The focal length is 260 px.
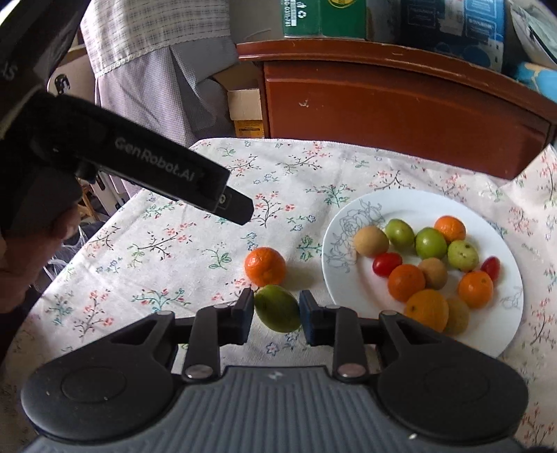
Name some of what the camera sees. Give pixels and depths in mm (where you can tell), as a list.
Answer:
- white plate (501,334)
- green fruit (277,308): 132 mm
- loose orange tangerine (265,265): 193 mm

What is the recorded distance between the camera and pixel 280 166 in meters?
0.341

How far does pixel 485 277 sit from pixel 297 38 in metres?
0.339

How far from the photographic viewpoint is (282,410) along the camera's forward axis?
0.146ft

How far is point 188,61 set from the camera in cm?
43.6

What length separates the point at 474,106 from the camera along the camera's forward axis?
0.225 metres

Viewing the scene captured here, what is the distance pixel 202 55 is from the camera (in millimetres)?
456

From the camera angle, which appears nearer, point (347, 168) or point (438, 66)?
point (438, 66)

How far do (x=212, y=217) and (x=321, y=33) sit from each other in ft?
0.866

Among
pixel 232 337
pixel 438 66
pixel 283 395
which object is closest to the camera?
pixel 283 395

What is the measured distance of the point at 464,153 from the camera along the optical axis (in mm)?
276

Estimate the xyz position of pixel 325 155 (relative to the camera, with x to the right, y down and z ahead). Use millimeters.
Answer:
(71, -111, 346)

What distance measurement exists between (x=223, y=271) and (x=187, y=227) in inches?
3.17

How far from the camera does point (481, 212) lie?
0.802ft

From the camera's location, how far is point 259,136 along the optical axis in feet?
1.832

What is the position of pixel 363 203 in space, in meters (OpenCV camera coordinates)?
(0.091, -0.032, 0.254)

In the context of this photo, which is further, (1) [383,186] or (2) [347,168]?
(2) [347,168]

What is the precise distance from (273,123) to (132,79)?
355 millimetres
